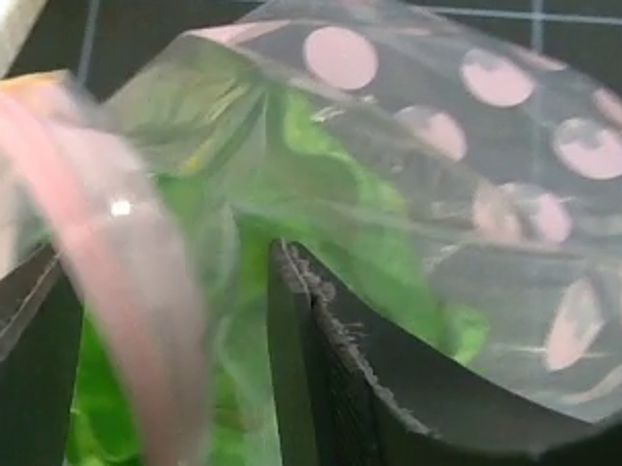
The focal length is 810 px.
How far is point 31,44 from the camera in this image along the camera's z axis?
1.235 ft

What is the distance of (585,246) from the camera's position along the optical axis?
344 mm

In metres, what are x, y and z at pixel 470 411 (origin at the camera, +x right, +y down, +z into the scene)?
(0.013, 0.015, 0.072)

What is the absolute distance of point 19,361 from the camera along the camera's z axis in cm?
9.0

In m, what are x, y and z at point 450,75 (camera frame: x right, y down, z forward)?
(0.059, -0.068, 0.356)

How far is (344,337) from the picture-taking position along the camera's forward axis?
0.305ft

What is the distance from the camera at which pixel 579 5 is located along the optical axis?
39.2cm

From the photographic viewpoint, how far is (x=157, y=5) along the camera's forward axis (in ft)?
1.258

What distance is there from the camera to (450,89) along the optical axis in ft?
1.147

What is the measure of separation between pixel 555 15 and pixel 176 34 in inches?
7.02

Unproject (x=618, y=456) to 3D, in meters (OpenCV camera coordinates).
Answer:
(0.013, 0.010, 0.038)

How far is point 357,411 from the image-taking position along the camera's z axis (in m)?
0.080

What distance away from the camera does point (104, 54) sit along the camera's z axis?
377 mm
